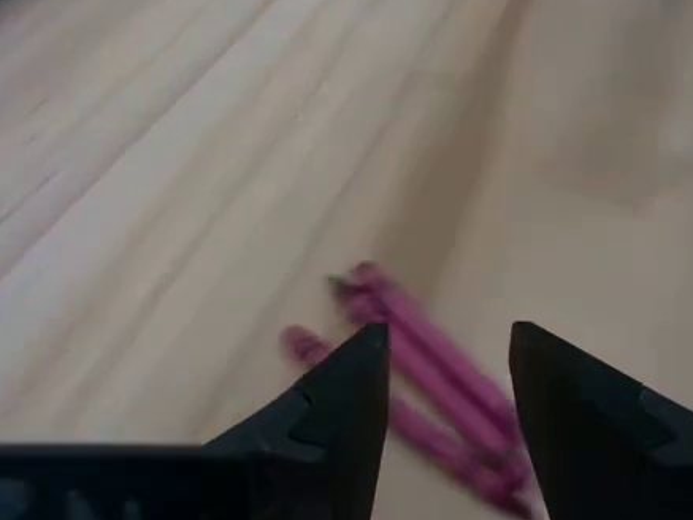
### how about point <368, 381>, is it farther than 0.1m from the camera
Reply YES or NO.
NO

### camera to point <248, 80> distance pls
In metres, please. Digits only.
0.251

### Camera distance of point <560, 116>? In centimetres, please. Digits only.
22.6

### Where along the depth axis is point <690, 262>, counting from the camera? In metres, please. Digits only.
0.180

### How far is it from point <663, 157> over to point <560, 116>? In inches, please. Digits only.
1.9

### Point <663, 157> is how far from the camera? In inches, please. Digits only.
8.2

